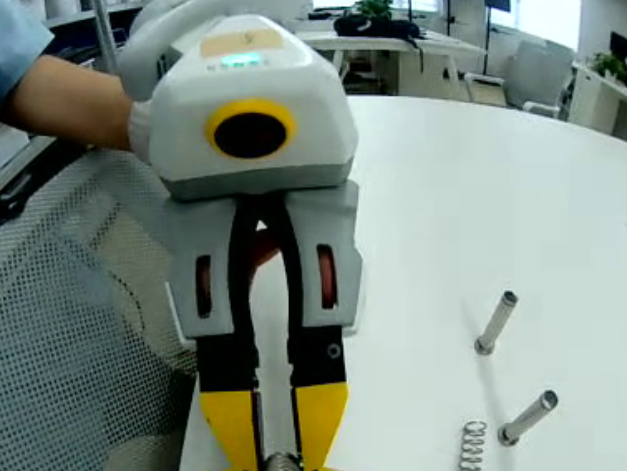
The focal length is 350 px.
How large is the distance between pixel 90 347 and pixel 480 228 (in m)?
0.395

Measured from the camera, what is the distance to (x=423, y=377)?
22.6 centimetres

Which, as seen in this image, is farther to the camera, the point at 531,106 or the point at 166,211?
the point at 531,106

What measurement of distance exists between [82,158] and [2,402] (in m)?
0.192

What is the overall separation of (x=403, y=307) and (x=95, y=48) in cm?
230.0

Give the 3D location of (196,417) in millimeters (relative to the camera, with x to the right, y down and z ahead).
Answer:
(-80, 122, 206)

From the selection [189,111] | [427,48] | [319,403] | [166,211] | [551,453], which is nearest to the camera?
[189,111]

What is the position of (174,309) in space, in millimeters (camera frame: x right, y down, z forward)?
(-57, 29, 133)

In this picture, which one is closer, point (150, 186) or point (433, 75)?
point (150, 186)

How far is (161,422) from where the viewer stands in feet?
0.799

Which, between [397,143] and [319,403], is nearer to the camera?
[319,403]

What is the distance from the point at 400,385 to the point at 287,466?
5.31 inches

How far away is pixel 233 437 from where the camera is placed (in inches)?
4.51

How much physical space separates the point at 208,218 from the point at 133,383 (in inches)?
7.41

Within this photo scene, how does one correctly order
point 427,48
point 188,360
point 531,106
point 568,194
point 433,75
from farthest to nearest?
point 433,75 → point 427,48 → point 531,106 → point 568,194 → point 188,360

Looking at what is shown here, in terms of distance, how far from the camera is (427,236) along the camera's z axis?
1.144ft

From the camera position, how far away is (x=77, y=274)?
0.733 ft

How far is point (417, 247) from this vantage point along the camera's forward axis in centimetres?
33.5

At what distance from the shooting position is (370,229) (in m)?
0.360

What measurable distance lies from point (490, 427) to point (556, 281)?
186 mm

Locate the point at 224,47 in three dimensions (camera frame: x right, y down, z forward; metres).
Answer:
(-0.026, -0.061, 0.097)

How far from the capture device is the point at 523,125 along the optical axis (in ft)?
2.132

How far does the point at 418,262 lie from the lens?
0.318 metres
